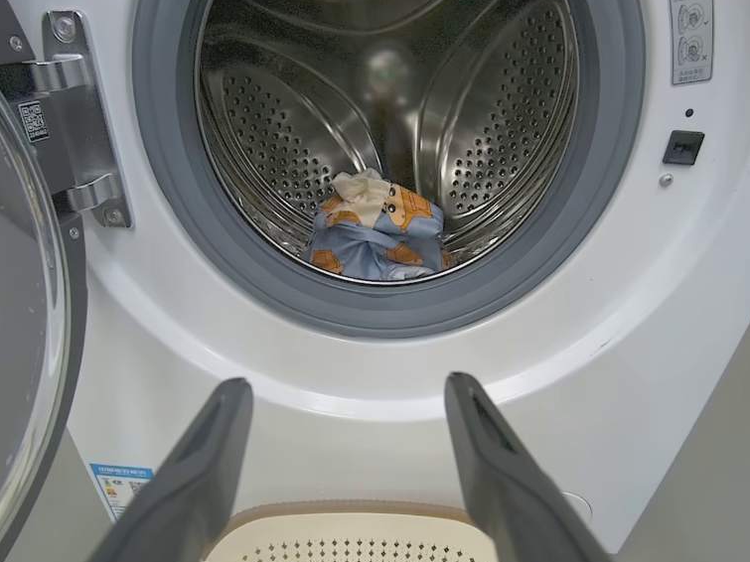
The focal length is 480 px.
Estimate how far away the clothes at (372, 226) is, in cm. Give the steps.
Real size ≈ 12.6 cm
Edges: (316, 214), (441, 241)
Apparent size = √((441 − 316)² + (241 − 214)²) = 128 px
Depth = focal length × real size ÷ apparent size = 480 × 12.6 ÷ 128 = 47.2 cm
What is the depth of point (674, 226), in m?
0.329
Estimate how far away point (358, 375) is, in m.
0.417
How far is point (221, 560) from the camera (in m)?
0.419
